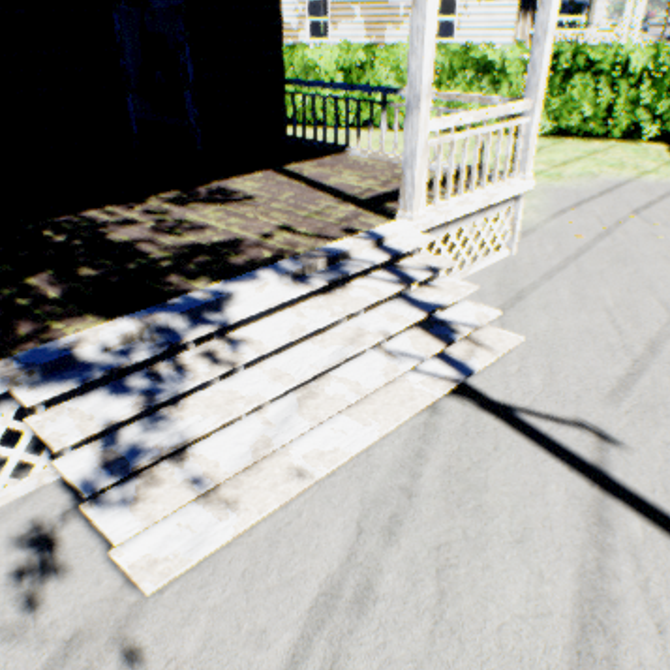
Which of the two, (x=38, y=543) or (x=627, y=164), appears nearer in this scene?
(x=38, y=543)

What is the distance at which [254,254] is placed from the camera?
624 centimetres

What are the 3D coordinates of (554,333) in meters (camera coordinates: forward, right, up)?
(6.84, 2.46, -0.01)

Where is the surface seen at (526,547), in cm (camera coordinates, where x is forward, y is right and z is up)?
(401, 130, -145)

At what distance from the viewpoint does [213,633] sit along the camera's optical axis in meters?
3.39

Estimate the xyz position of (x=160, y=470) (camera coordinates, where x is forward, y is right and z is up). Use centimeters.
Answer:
(413, -123, -96)

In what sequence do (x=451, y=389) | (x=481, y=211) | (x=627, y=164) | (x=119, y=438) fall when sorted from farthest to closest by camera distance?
(x=627, y=164) > (x=481, y=211) > (x=451, y=389) > (x=119, y=438)

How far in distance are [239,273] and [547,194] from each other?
837cm

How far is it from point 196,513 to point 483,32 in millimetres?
23925

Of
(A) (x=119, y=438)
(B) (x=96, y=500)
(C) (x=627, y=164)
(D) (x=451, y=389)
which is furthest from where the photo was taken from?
(C) (x=627, y=164)

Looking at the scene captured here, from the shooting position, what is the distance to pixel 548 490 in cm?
451

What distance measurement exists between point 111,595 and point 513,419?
3.56 metres

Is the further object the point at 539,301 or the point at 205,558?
the point at 539,301

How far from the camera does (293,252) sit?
247 inches

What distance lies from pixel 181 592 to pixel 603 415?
12.8 feet

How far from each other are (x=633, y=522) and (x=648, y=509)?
0.21 meters

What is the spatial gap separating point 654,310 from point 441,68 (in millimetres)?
12101

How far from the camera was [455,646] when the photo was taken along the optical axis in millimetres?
3328

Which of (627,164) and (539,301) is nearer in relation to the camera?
(539,301)

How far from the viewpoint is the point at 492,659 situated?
3.26 metres

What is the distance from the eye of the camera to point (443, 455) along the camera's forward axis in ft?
16.0

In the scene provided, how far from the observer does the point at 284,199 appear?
8088 millimetres

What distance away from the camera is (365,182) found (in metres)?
8.86
